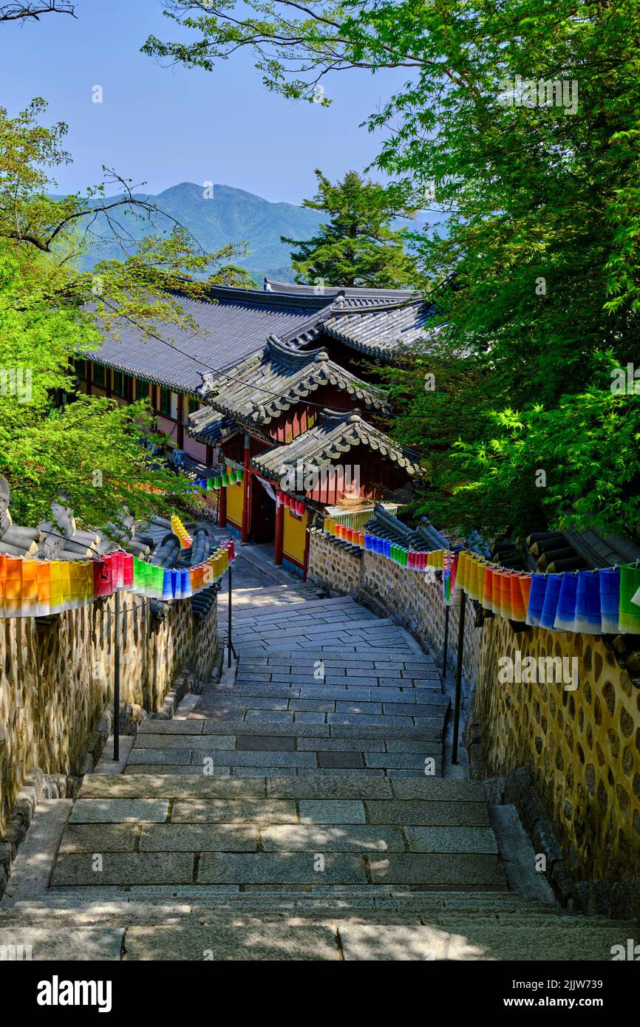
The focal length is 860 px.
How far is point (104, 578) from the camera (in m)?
6.992
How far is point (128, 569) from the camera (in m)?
7.516
